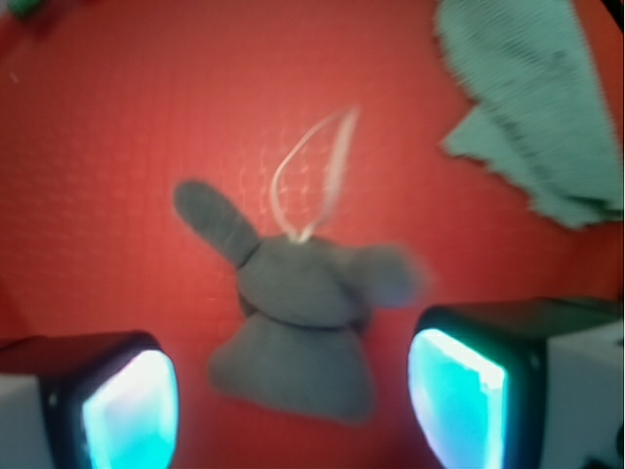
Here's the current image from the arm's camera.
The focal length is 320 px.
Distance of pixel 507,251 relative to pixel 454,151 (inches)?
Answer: around 1.7 in
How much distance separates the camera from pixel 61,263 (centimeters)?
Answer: around 13.2 cm
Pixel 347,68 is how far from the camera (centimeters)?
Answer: around 13.3 cm
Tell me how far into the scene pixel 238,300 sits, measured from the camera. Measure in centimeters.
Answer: around 12.4 cm
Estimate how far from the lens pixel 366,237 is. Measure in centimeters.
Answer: around 12.4 cm
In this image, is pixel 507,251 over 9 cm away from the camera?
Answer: yep
